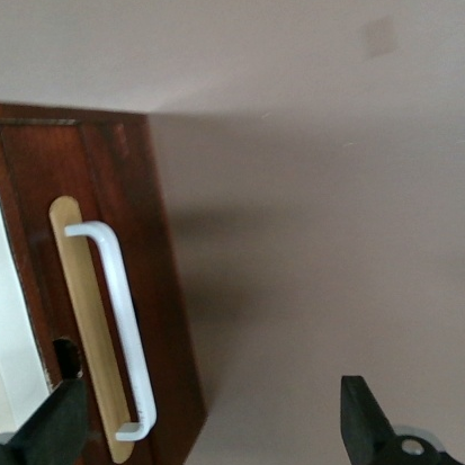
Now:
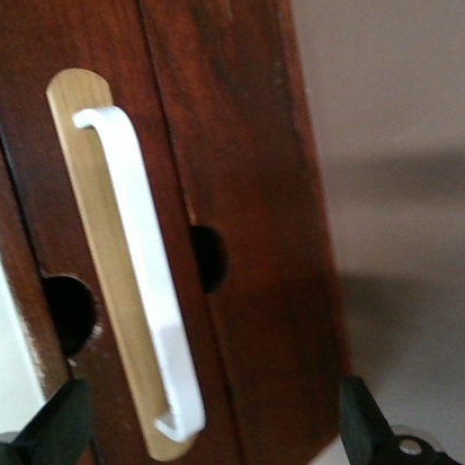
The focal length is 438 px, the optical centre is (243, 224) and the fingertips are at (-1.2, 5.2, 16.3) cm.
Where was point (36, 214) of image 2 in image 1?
[48, 297]
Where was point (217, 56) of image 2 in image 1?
[123, 179]
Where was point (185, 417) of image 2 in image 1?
[148, 416]
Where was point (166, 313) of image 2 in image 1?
[134, 340]
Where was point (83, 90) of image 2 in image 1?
[68, 210]
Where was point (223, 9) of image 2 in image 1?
[123, 148]
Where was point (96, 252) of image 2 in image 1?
[79, 319]
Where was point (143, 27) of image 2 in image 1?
[88, 164]
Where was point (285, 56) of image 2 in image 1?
[152, 175]
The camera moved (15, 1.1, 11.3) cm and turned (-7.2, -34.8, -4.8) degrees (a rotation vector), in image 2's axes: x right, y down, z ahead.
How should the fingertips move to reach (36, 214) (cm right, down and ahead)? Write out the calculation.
Same point in image 1: (48, 297)
Lens distortion: small
Corrected for the turn = (48, 297) rotated by (7.2, 34.8, 4.8) degrees = (324, 232)
Parallax in x = 324 - 36 = 288 px
Pixels from centre = 324 - 243 = 81 px
Depth = (focal length · move right - pixels from centre · move ahead) / parallax = (438 · 15 - 81 · 11.3) / 288 = (6570 - 915.3) / 288 = 5654.7 / 288 = 19.6 cm
Right of the camera = (x - centre x) · depth / focal length = (36 - 243) · 19.6 / 438 = -9.3 cm
Down from the camera = (y - centre y) · depth / focal length = (214 - 224) · 19.6 / 438 = -0.4 cm
Offset = (right, down, depth) - fingertips = (-9.3, -0.4, 19.6) - (-1.2, 5.2, 16.3) = (-8.1, -5.6, 3.3) cm
Would closing now pinch that exact spot? no
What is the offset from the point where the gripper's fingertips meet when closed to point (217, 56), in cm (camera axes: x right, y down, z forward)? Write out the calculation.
Same point in image 1: (123, 179)
Lens distortion: small
Corrected for the turn = (123, 179) rotated by (7.2, 34.8, 4.8) degrees = (405, 120)
Parallax in x = 405 - 217 = 188 px
Pixels from centre = 405 - 243 = 162 px
Depth = (focal length · move right - pixels from centre · move ahead) / parallax = (438 · 15 - 162 · 11.3) / 188 = (6570 - 1830.6) / 188 = 4739.4 / 188 = 25.2 cm
Right of the camera = (x - centre x) · depth / focal length = (217 - 243) · 25.2 / 438 = -1.5 cm
Down from the camera = (y - centre y) · depth / focal length = (56 - 224) · 25.2 / 438 = -9.7 cm
Offset = (right, down, depth) - fingertips = (-1.5, -9.7, 25.2) - (-1.2, 5.2, 16.3) = (-0.3, -14.9, 8.9) cm
Would closing now pinch that exact spot? no
